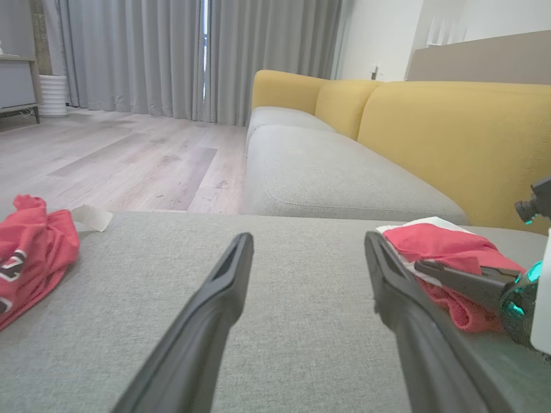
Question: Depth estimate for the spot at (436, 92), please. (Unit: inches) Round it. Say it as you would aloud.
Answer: Thirty-nine inches.

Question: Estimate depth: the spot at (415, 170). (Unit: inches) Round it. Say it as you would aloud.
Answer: Forty inches.

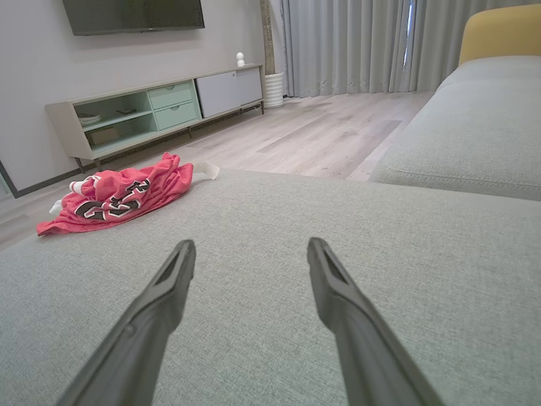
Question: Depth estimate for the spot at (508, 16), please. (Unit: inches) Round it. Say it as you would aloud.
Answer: Eighty inches.

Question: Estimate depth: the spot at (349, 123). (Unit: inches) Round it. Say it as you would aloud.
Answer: Ninety-two inches.

